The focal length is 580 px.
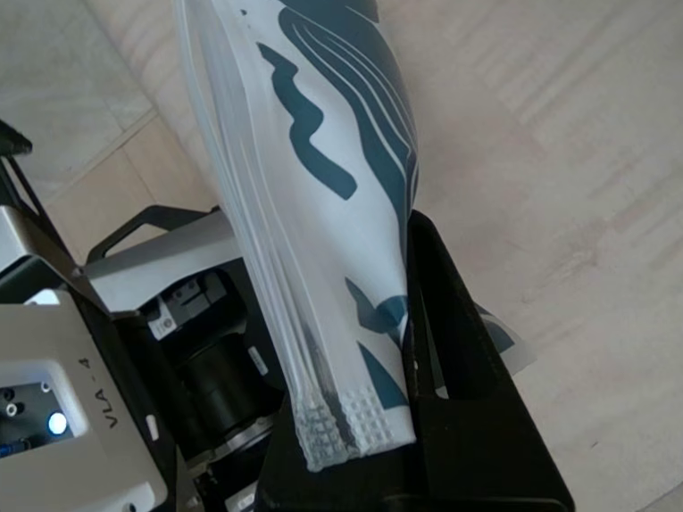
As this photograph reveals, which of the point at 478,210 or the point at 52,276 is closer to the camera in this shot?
the point at 478,210

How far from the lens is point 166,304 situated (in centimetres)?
88.7

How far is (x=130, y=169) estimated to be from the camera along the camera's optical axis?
118.2 centimetres

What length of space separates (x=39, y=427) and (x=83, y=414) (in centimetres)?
10.0

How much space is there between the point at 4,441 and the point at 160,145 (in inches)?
30.99

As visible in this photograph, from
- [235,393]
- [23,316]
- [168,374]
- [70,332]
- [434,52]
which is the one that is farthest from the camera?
[235,393]

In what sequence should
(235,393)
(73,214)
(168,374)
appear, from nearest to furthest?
(168,374)
(235,393)
(73,214)

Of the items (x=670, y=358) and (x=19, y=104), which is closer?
(x=670, y=358)

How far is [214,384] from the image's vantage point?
860 mm

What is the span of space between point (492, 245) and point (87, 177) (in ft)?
3.806

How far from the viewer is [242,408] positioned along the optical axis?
84.6cm

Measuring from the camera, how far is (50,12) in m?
1.276

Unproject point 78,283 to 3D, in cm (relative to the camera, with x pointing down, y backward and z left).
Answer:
(2.4, -50.6, 23.4)

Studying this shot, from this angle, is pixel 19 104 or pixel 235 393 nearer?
pixel 235 393

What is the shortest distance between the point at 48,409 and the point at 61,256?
0.432 feet

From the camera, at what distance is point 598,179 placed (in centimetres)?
22.6

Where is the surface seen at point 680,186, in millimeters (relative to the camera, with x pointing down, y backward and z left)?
(-27, -219, -130)

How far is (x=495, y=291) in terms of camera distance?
9.15 inches

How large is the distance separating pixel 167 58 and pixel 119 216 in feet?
3.196

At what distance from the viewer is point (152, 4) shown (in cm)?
28.0

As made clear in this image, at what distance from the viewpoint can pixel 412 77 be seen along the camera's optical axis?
24.8 centimetres

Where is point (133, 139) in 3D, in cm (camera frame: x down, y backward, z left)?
(-24.5, -118.6, 43.6)

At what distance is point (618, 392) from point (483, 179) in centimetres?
9.7
